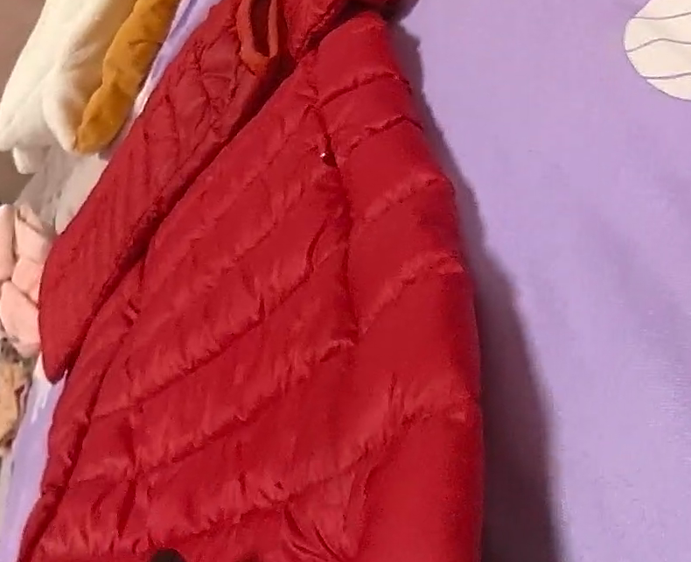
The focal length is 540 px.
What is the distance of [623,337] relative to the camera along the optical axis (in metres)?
0.09

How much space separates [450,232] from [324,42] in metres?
0.13

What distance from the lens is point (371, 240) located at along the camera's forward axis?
0.13 meters

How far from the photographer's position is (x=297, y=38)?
22.8 cm

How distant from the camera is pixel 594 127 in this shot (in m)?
0.12

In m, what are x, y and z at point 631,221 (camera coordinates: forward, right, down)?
(0.102, 0.059, -0.016)

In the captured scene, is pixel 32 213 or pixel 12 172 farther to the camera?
pixel 12 172

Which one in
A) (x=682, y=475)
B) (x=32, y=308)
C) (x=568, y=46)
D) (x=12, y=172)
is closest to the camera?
(x=682, y=475)

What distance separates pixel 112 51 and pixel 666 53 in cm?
61.9

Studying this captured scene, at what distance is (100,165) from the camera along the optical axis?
69.5cm

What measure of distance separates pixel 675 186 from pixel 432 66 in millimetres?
104

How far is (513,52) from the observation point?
0.15m

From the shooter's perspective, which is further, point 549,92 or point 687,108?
point 549,92

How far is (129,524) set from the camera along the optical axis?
0.537 feet

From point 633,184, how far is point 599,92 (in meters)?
0.03

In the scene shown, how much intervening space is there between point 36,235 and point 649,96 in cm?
88.4

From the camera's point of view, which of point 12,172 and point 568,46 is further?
point 12,172

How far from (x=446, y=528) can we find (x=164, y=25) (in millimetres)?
613

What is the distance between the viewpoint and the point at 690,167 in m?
0.09

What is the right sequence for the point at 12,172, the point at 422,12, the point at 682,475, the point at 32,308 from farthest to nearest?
the point at 12,172
the point at 32,308
the point at 422,12
the point at 682,475

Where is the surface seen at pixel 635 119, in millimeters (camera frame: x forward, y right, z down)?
(108, 65, -41)

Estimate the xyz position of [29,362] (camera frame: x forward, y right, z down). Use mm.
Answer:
(882, -586, 125)

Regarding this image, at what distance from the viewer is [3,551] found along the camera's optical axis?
0.63 meters
